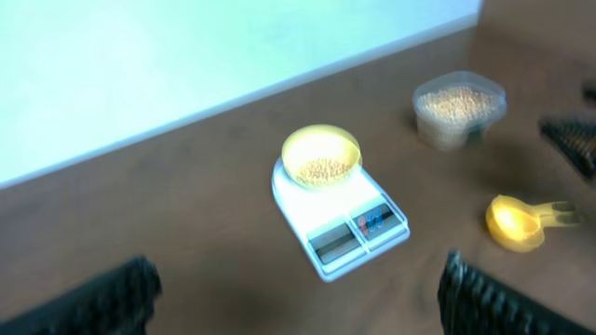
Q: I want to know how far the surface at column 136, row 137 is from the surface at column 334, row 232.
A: Around 18.7 inches
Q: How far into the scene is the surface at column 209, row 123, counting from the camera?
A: Around 26.0 inches
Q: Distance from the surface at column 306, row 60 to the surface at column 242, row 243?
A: Around 19.8 inches
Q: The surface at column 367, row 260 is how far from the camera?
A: Around 16.8 inches
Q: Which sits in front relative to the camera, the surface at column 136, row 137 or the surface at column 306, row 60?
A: The surface at column 136, row 137
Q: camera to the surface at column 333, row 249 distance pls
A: Around 16.6 inches
